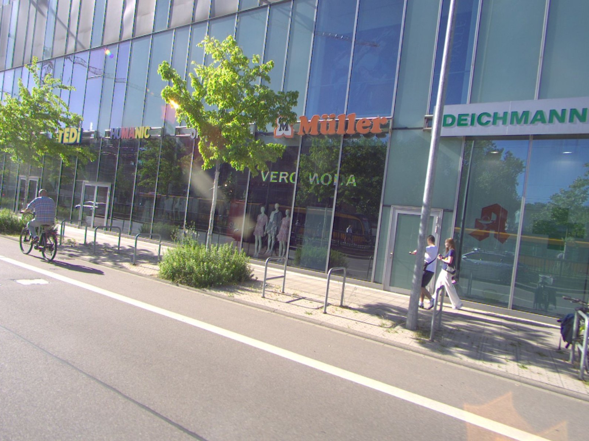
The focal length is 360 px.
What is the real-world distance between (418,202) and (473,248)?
1.84 meters

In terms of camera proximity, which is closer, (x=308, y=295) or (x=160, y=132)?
(x=308, y=295)

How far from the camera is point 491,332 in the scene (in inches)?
282

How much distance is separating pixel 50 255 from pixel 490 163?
11879 mm

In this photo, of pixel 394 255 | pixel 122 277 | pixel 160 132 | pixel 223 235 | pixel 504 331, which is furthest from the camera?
pixel 223 235

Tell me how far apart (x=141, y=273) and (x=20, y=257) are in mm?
3174

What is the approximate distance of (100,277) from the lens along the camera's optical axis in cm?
805

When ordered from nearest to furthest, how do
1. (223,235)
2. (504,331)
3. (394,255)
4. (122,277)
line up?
(504,331) → (122,277) → (394,255) → (223,235)

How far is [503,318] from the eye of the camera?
28.7 ft

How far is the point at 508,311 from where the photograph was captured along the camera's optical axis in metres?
9.02

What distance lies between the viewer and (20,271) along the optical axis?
746 centimetres

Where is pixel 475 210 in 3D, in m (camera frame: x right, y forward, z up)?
(4.71, 9.58, 0.26)

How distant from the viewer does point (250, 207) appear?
45.0 ft

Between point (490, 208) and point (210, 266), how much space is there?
7163mm

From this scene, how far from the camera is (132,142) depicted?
55.5 feet

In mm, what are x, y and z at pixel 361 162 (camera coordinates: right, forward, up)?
(2685, 14799, 2255)

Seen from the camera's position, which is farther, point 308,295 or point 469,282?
point 469,282

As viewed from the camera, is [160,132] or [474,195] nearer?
[474,195]

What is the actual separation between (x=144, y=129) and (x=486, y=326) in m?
14.8

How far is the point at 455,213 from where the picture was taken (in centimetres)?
981

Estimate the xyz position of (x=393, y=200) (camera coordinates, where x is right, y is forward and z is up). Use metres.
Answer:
(2.88, 10.66, 0.56)

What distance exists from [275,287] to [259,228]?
178 inches

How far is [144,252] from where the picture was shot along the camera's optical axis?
12.9 metres
